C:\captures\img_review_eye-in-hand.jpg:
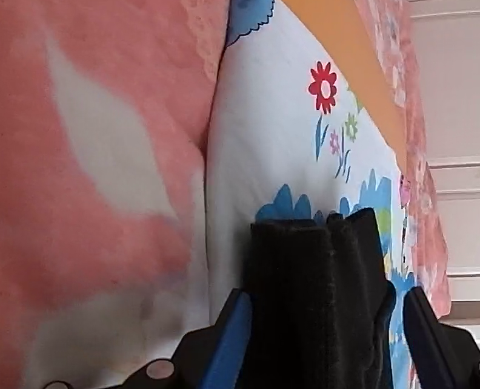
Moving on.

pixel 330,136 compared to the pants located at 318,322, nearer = pants located at 318,322
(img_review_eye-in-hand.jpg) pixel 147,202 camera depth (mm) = 115
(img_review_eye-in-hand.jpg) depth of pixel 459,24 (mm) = 995
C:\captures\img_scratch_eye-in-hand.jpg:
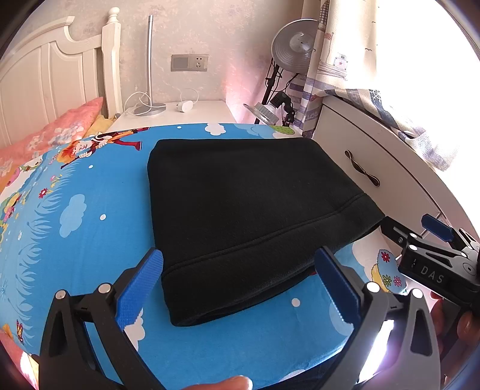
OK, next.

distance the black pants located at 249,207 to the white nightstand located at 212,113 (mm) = 613
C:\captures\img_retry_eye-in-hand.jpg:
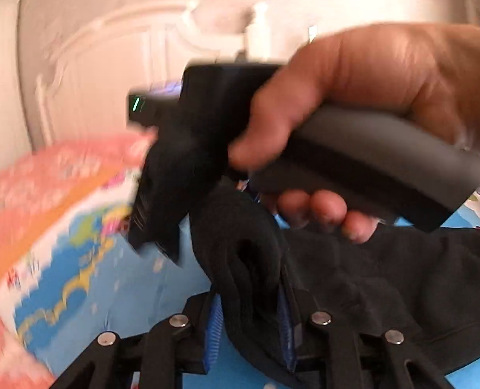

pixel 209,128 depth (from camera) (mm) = 93
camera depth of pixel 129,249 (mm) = 408
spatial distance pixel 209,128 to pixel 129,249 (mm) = 390
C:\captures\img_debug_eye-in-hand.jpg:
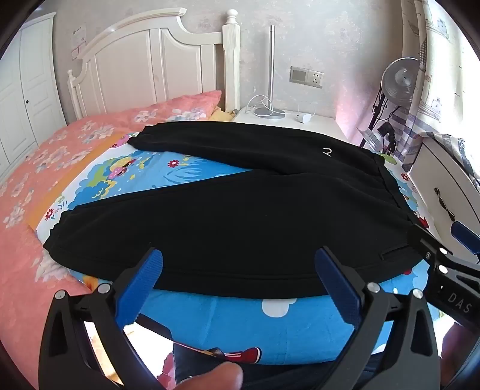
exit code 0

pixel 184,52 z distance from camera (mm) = 740
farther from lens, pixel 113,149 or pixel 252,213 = pixel 113,149
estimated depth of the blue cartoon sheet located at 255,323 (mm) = 196
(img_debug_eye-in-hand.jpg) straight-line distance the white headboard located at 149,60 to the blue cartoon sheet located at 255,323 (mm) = 1273
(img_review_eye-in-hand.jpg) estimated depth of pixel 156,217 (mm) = 119
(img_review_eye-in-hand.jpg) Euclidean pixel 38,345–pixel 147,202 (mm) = 55
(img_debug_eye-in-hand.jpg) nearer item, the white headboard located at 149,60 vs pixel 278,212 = pixel 278,212
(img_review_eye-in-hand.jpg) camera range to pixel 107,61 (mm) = 101
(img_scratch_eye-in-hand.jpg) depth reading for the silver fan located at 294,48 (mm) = 559
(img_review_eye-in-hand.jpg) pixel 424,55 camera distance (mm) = 1043
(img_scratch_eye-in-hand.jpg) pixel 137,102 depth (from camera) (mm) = 739
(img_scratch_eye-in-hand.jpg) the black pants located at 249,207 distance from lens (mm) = 225
